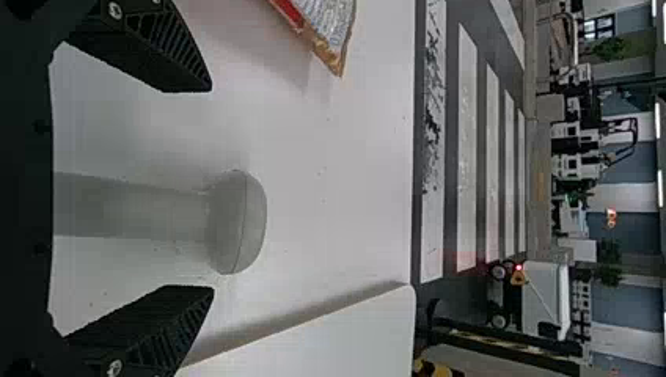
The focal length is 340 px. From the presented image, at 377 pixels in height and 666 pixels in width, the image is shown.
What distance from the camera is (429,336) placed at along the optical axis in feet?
6.901

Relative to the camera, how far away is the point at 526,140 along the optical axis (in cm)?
583.1

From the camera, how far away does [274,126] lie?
31.5 centimetres

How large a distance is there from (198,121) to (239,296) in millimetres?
143

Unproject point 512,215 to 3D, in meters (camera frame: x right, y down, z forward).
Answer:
(2.454, 0.408, 4.778)

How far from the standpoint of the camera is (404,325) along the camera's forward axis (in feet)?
1.530

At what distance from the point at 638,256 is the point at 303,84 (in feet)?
47.416

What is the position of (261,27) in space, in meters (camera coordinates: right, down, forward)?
(-0.070, -0.145, 0.307)

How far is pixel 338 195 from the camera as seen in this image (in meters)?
0.388

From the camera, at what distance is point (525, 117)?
225.38 inches

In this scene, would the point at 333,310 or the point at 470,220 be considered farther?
the point at 470,220

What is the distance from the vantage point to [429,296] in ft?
8.033

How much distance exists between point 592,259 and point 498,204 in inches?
274.30

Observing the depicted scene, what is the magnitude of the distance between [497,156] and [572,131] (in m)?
4.985

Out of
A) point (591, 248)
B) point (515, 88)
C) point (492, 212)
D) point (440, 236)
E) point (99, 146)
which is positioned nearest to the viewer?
point (99, 146)

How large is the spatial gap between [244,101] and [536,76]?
6.929 meters

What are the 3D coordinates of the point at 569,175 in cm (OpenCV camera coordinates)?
(534.2, -27.5, 782.8)

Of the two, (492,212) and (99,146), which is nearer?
(99,146)

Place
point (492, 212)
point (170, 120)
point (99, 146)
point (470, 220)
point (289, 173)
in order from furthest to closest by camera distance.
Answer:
1. point (492, 212)
2. point (470, 220)
3. point (289, 173)
4. point (170, 120)
5. point (99, 146)

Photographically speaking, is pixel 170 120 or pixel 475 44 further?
pixel 475 44

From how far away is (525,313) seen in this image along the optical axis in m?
3.570

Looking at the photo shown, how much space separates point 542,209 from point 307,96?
279.72 inches

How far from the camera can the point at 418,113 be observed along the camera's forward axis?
2.354 m
